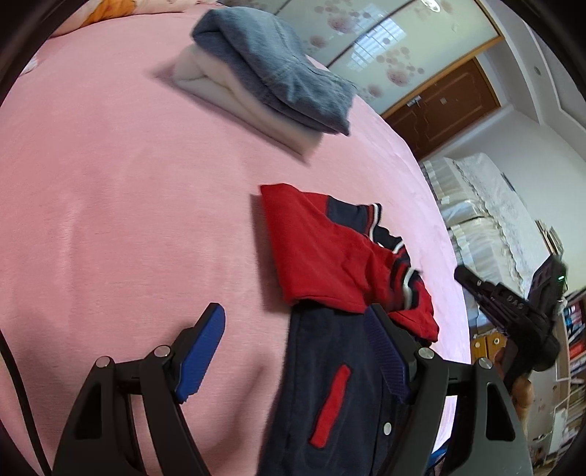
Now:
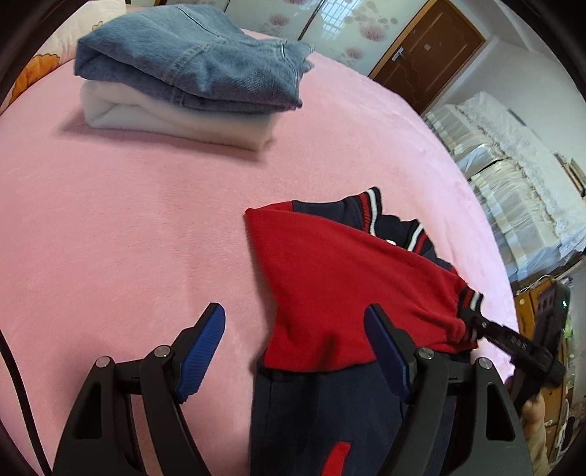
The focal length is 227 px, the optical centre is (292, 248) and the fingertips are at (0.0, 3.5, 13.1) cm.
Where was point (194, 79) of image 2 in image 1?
[286, 89]
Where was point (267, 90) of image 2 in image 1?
[332, 118]
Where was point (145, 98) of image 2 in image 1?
[239, 85]
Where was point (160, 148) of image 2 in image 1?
[236, 126]
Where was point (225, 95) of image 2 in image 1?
[302, 110]
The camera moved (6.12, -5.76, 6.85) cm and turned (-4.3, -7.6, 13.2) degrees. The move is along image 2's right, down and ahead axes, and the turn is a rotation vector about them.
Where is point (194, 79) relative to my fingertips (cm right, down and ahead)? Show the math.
Same point in image 1: (286, 89)
Lens distortion: too large to triangulate
Depth by eye ≈ 14.4 cm
Right of the camera ≈ -8.7 cm
Down from the camera ≈ -15.0 cm
Offset = (right, down, depth) - fingertips = (-8.7, -15.0, 14.4) - (0.0, 3.5, 13.1) = (-8.7, -18.5, 1.3) cm
Would the fingertips close on that exact spot? no
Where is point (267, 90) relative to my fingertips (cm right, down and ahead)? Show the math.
Same point in image 1: (332, 118)
Lens distortion: too large to triangulate
Depth by eye ≈ 16.2 cm
Right of the camera ≈ -2.2 cm
Down from the camera ≈ -13.9 cm
Offset = (right, down, depth) - fingertips = (-2.2, -13.9, 16.2) - (0.0, 3.5, 13.1) = (-2.2, -17.4, 3.1) cm
Would the fingertips close on that exact spot? no
